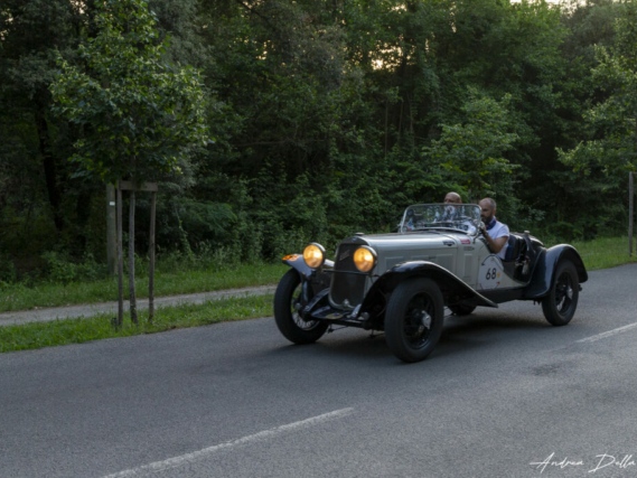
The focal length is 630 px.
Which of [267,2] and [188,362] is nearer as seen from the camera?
[188,362]

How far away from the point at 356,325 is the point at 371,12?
2192 centimetres

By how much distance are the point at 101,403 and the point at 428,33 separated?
24.6m

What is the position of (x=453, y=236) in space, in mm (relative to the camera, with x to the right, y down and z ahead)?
(1694, -28, 7800)

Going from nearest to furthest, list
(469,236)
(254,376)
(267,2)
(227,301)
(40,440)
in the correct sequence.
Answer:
(40,440)
(254,376)
(469,236)
(227,301)
(267,2)

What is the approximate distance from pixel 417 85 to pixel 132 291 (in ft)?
68.2

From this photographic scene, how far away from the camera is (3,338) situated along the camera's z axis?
8.23 m

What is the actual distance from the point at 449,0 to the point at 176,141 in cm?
2332

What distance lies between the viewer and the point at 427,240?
24.6ft

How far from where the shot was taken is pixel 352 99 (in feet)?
83.2

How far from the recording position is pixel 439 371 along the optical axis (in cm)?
629

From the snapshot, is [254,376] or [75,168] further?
[75,168]

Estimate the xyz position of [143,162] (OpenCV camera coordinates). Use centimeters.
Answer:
(-242, -106, 873)

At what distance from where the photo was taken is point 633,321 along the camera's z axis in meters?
8.75

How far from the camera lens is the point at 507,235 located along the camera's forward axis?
8.46 meters

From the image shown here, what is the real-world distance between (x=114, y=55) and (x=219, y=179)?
1177 centimetres

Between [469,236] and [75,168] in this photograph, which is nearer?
[469,236]

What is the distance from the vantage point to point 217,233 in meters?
17.5

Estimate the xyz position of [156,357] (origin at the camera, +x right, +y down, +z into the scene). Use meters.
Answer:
(-1.84, 1.35, 7.15)

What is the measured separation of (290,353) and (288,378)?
116cm

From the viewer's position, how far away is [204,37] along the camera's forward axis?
64.8ft

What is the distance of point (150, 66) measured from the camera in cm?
837

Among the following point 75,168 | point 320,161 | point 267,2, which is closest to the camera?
point 75,168
